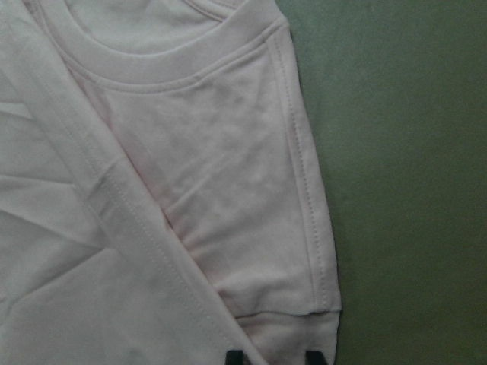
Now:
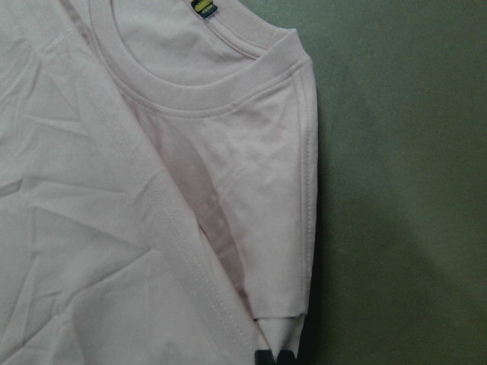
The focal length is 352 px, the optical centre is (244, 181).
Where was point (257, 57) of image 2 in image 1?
[223, 18]
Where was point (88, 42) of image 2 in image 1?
[32, 11]
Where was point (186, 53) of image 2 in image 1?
[138, 17]
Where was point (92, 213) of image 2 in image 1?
[37, 208]
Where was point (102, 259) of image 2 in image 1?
[47, 262]
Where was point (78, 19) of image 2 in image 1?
out of view
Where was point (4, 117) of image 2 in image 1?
out of view
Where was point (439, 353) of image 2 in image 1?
out of view
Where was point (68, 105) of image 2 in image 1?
[10, 84]
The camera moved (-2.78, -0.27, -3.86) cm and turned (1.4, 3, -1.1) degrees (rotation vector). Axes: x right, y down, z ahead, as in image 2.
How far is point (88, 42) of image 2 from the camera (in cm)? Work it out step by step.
Match in image 1: (32, 11)
Lens distortion: small
Without the rotation = (32, 11) rotated by (-1.4, -3, 1.1) degrees = (12, 12)
Shift in x = 12 - 88 = -76 px
Pixels from centre = 12 - 244 = -232 px
Depth = (focal length * move right - pixels from centre * move ahead) / shift = (352 * (-2.78) - (-232) * (-3.86)) / (-76) = (-978.56 - 895.52) / (-76) = -1874.08 / (-76) = 24.7 cm
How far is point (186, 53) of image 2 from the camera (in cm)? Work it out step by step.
Match in image 1: (138, 17)
Lens distortion: small
Without the rotation = (138, 17) rotated by (-1.4, -3, 1.1) degrees = (122, 22)
Shift in x = 122 - 186 = -64 px
Pixels from centre = 122 - 244 = -122 px
Depth = (focal length * move right - pixels from centre * move ahead) / shift = (352 * (-2.78) - (-122) * (-3.86)) / (-64) = (-978.56 - 470.92) / (-64) = -1449.48 / (-64) = 22.6 cm
